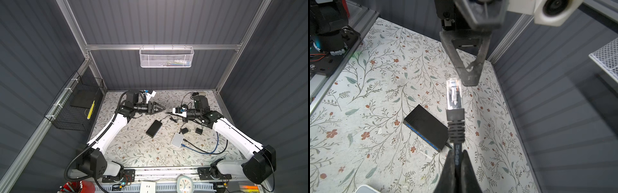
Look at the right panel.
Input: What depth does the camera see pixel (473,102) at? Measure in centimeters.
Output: Looks like 50.8 cm.
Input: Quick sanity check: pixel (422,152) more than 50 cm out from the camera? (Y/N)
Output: N
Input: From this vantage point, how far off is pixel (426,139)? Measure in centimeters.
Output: Maybe 31.8 cm.
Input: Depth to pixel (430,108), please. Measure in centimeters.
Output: Approximately 39.9 cm.
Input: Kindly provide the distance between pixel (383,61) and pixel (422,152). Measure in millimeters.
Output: It's about 339 mm.
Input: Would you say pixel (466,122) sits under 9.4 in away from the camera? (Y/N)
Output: N
